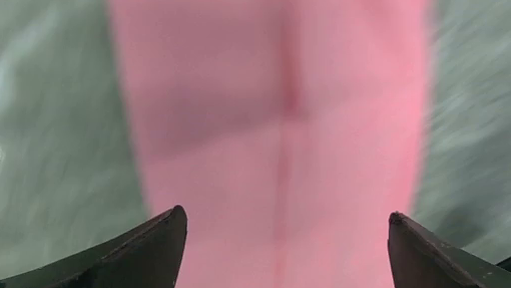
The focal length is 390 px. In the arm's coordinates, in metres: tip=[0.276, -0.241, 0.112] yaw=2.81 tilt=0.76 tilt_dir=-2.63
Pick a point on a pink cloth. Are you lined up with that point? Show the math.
Pink cloth: pixel (273, 47)
Going straight down, the gripper lands at: (203, 156)
Offset right in the image ≈ 0.044 m
Offset up in the image ≈ 0.060 m
Image right, in the arm's axes = (cos(yaw), sin(yaw)) = (cos(2.81), sin(2.81)) = (-0.946, 0.326)
Image up, in the arm's axes = (-sin(yaw), cos(yaw)) = (-0.326, -0.946)
Move = offset right × image right + offset up × image up = 0.044 × (-0.946, 0.326) + 0.060 × (-0.326, -0.946) = (-0.061, -0.042) m
Goal = tip + move = (0.276, -0.241) + (-0.061, -0.042) = (0.215, -0.283) m
Length of the move = √((-0.061)² + (-0.042)²) = 0.074 m
Lined up (within 0.02 m)? 0.074 ≥ 0.02, so no
